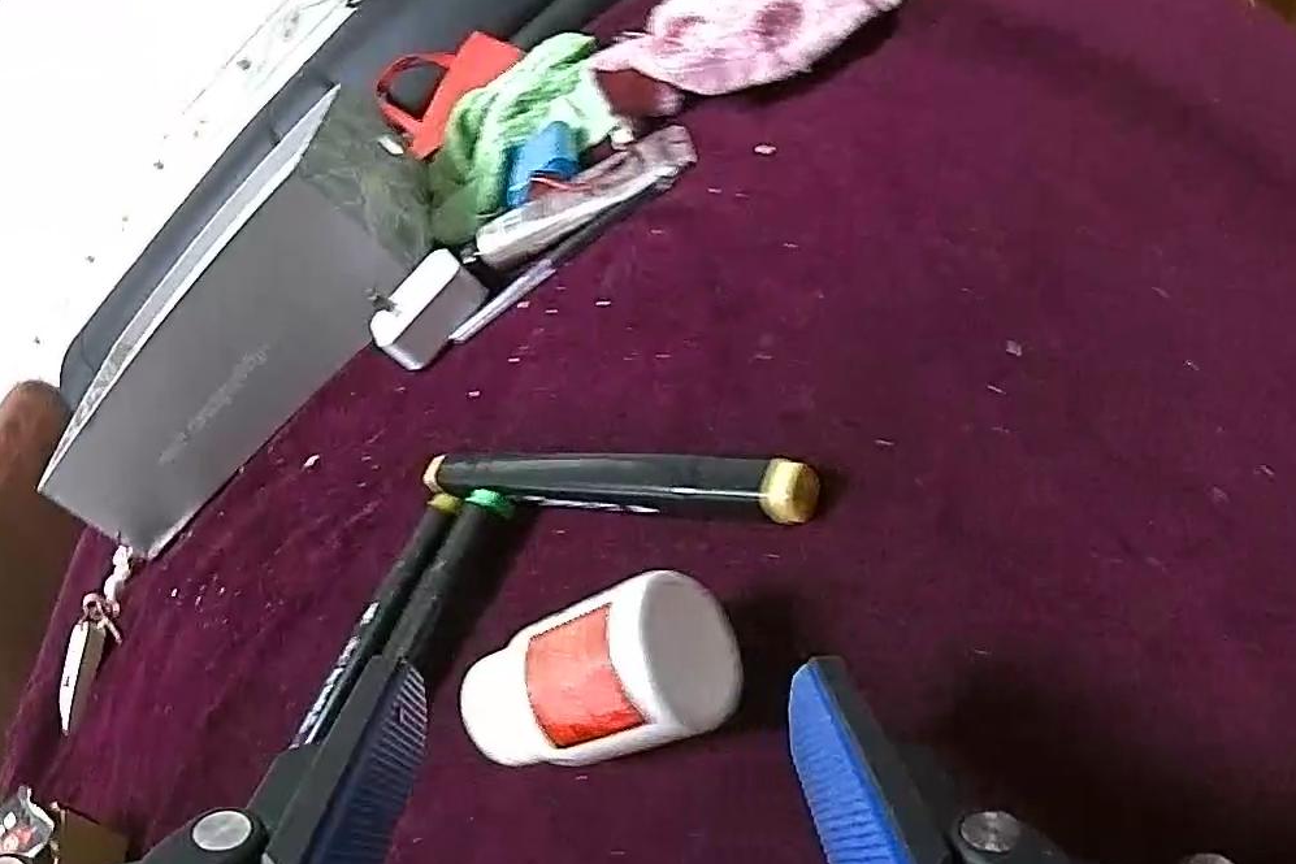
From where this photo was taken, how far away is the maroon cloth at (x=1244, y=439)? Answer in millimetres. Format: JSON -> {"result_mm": 117}
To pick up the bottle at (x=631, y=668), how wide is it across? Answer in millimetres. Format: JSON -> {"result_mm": 31}
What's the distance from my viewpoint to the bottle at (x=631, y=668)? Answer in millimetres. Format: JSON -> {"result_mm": 144}
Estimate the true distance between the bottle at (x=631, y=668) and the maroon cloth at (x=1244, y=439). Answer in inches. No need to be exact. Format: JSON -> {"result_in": 5}
